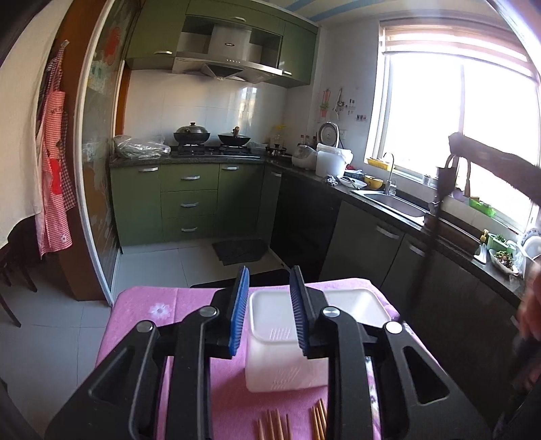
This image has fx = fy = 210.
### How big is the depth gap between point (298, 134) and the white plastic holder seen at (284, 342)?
186 cm.

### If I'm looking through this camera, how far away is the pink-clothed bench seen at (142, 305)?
32 cm.

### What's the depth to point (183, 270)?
148 cm.

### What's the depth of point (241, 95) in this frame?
189 cm.

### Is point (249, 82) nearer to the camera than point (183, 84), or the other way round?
Point (183, 84).

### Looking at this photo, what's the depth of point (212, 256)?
171 cm.

